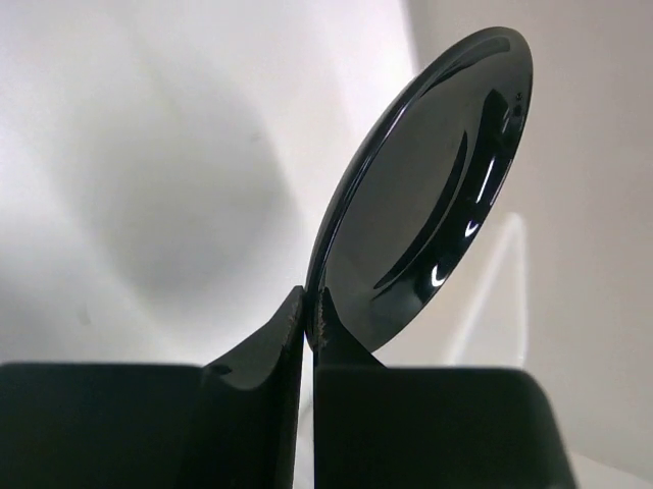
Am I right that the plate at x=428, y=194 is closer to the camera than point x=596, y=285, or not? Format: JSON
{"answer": true}

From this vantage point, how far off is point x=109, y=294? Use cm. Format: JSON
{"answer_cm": 23.3}

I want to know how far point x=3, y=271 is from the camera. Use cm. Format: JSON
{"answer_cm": 19.2}

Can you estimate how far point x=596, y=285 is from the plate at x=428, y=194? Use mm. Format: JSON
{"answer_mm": 549}

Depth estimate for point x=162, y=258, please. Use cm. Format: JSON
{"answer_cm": 25.6}

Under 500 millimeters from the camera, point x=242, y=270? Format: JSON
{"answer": true}

